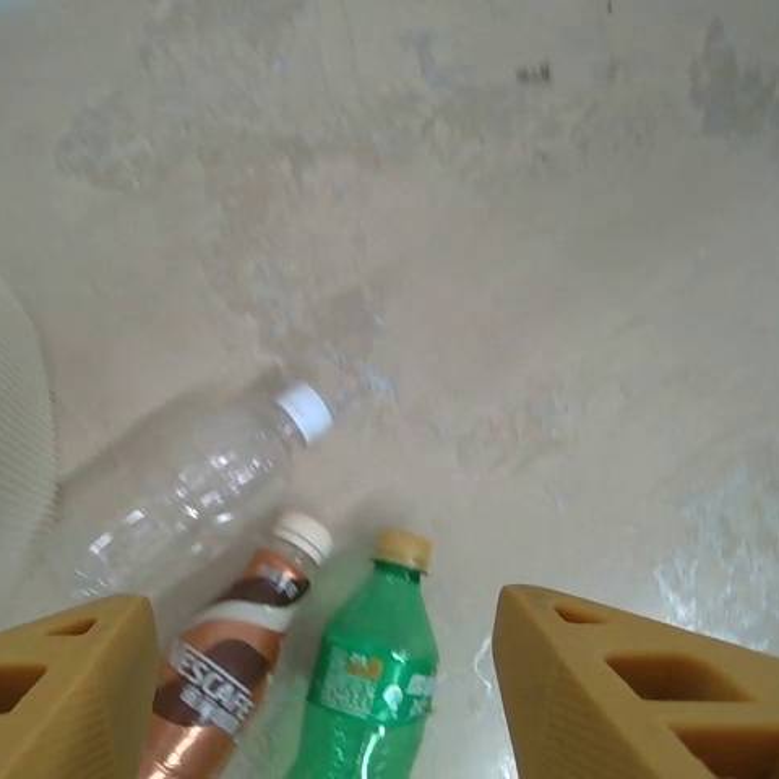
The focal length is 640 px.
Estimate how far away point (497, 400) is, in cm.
40.4
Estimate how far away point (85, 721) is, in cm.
6.8
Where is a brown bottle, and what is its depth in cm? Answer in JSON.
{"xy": [215, 677], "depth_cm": 29.6}
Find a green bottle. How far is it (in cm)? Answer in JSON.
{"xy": [370, 697], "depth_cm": 29.3}
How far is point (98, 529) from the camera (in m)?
0.367
